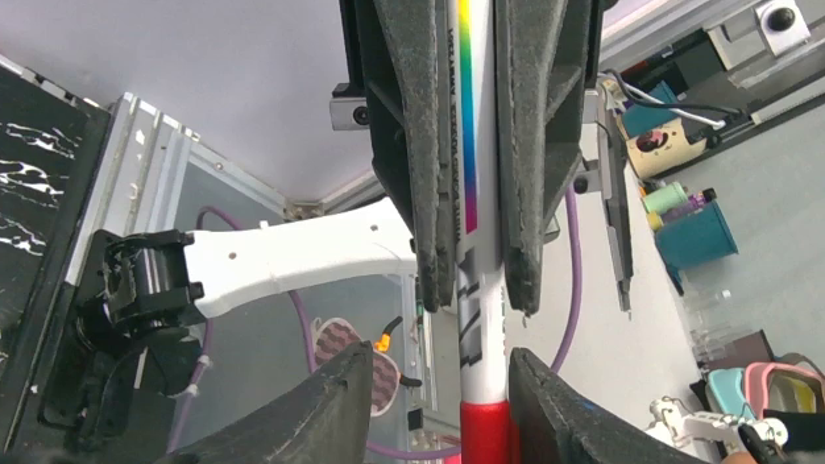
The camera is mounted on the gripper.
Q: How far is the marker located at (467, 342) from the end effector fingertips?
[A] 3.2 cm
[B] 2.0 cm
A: [A]
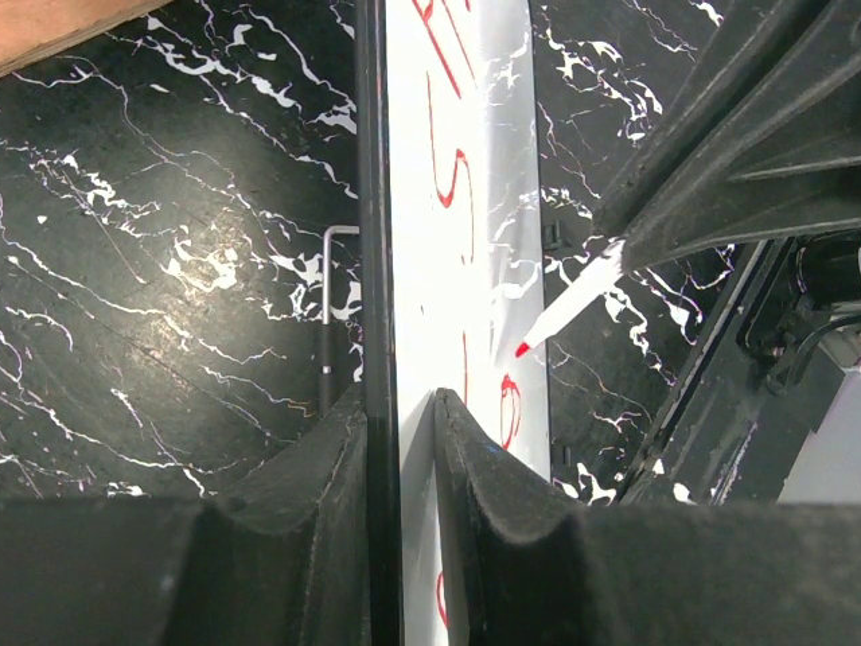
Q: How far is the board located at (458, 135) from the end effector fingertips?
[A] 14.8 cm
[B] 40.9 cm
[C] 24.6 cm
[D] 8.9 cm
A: [D]
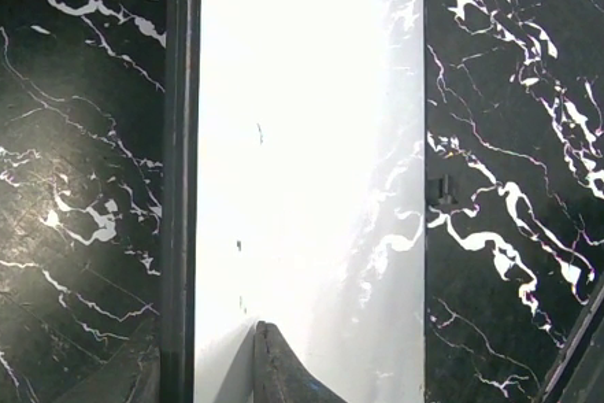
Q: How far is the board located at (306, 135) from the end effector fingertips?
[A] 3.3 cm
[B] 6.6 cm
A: [B]
